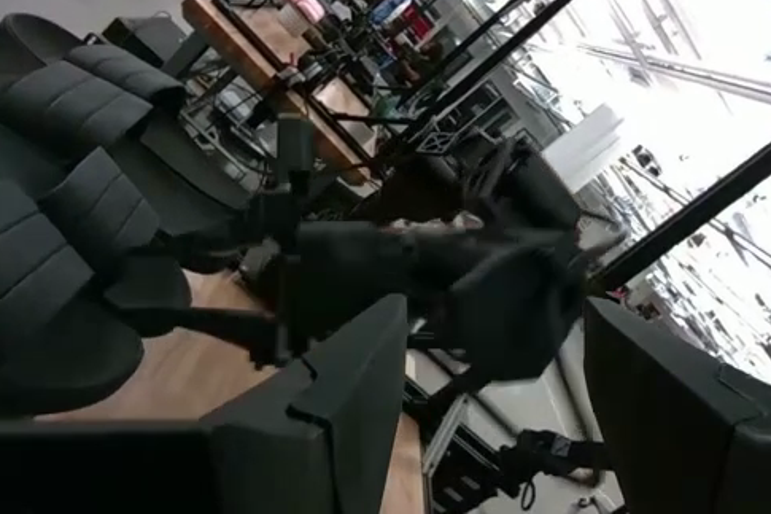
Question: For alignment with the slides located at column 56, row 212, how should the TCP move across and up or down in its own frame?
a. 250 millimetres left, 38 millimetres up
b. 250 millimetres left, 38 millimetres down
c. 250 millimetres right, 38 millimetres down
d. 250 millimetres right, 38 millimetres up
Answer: b. 250 millimetres left, 38 millimetres down

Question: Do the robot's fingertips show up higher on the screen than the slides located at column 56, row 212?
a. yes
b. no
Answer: b. no

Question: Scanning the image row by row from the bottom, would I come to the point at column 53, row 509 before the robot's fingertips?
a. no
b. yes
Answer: b. yes

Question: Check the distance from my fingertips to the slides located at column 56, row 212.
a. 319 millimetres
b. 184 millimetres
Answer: a. 319 millimetres

